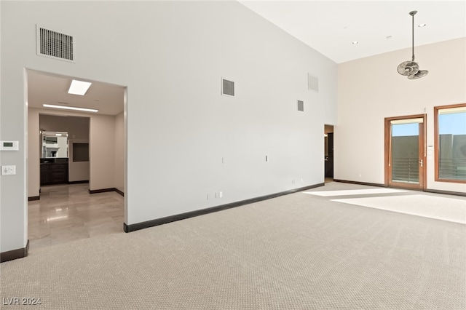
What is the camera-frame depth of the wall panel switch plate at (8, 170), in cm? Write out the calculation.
Edge pixels: (1, 170), (15, 170)
Physical size parallel to the image plane ≈ 18.2 cm
Apparent size = 15 − 1 = 14 px
Focal length ≈ 220 px
Depth = focal length × physical size ÷ apparent size = 220 × 18.2 ÷ 14 = 286.0 cm
